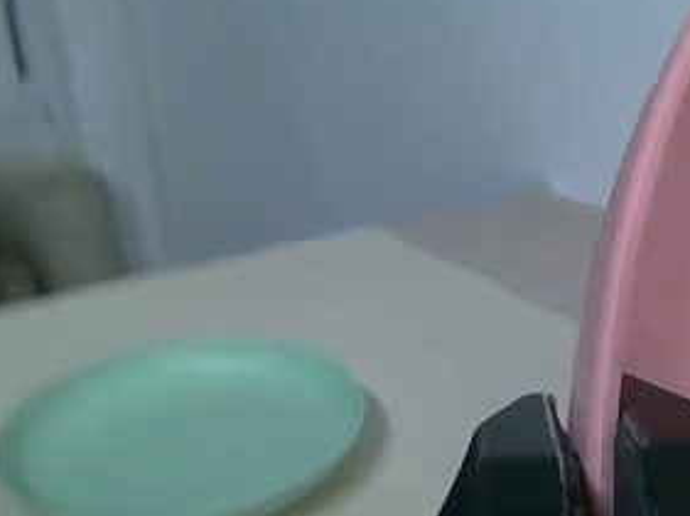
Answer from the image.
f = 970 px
Prompt: which is nearer, pixel 597,286 or pixel 55,475
Response: pixel 597,286

Prompt: which is nearer, pixel 620,342 or pixel 683,359
Response: pixel 620,342

Prompt: which is nearer, pixel 374,470 or pixel 651,187
Response: pixel 651,187

Prompt: Could you estimate how far pixel 622,504 is from the camera (cm)? A rough figure will do. Leave out the unit.
Response: 7

Prompt: What is the distance between pixel 55,475 and pixel 620,342, measured point to point (cm)? A rough figure will do. Leave out the unit.
Response: 51

